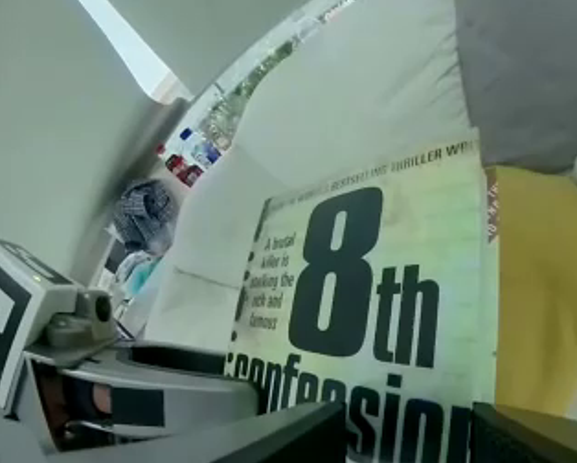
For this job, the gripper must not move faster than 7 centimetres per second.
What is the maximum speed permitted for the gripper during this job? 7 centimetres per second.
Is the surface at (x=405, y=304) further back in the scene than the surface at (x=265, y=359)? No
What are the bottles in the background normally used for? Bottles are normally used for holding and storing liquids.
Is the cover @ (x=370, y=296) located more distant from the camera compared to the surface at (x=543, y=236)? No
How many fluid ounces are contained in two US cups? Two US cups contain 16 US fluid ounces.
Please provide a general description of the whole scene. A thriller book with large black lettering is in front of the gripper, with pale fabric behind it and a yellow item to its right. In the background on the left there are bottles and a dark checked cloth. The view appears curved and tilted, as though taken through a wide-angle lens.
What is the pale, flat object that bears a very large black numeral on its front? It is a book whose front cover displays a large number 8.
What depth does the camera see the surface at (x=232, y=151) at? About 0.553m
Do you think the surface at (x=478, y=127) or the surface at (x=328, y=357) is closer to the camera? The surface at (x=328, y=357)
